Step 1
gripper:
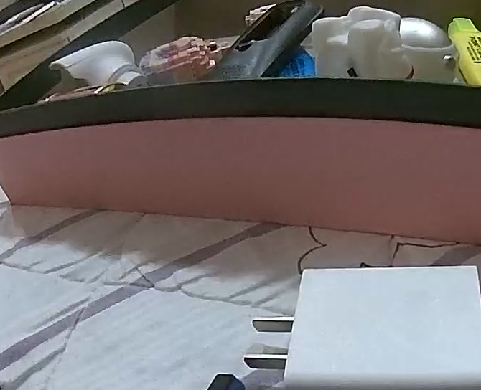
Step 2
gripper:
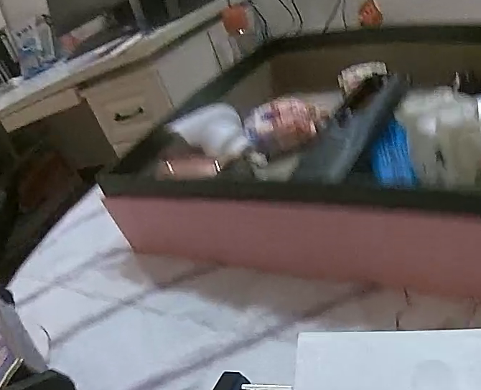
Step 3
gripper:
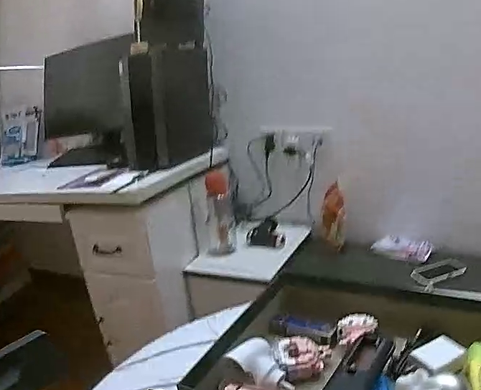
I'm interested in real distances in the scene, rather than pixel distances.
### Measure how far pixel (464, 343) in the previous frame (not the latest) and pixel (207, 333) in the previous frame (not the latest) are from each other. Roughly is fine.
15 cm

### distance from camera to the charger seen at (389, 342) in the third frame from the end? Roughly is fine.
10 cm

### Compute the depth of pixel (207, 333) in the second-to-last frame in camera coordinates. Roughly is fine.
21 cm

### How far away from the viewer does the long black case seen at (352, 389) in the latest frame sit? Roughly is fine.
36 cm

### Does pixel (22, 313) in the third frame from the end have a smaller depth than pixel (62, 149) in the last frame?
Yes

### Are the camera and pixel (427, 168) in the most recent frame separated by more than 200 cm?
No

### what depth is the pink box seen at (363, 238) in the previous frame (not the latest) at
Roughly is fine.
18 cm

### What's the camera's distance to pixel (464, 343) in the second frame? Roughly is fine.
9 cm

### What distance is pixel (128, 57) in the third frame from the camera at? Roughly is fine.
130 cm

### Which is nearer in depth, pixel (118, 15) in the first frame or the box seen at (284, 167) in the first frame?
The box seen at (284, 167) in the first frame

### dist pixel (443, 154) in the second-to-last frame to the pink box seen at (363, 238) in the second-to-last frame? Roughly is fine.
6 cm

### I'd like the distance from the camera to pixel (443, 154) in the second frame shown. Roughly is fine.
20 cm

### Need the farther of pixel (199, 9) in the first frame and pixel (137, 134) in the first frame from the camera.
Pixel (199, 9) in the first frame

